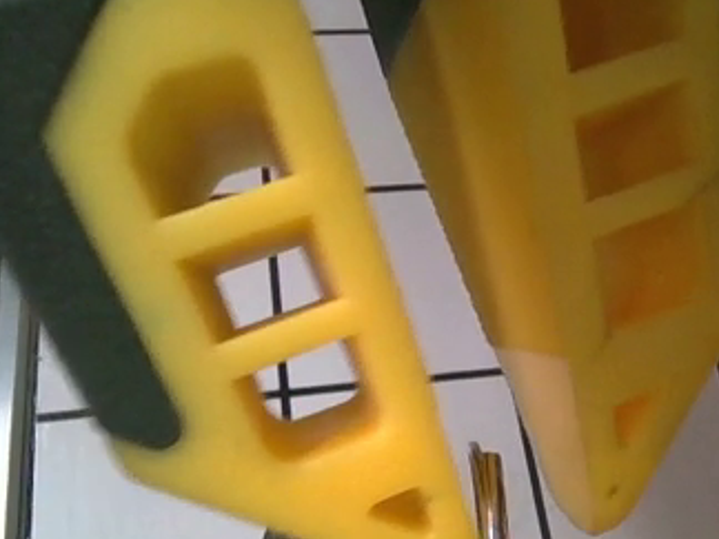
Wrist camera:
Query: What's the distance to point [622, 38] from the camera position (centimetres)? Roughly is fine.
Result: It's roughly 8 centimetres from the lens.
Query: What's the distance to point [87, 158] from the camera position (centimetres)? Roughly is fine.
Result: It's roughly 7 centimetres from the lens.
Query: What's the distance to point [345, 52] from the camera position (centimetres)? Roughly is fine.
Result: It's roughly 47 centimetres from the lens.
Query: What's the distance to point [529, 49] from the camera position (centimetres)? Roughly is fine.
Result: It's roughly 7 centimetres from the lens.
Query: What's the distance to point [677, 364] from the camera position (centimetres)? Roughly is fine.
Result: It's roughly 8 centimetres from the lens.
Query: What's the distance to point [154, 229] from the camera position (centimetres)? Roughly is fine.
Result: It's roughly 7 centimetres from the lens.
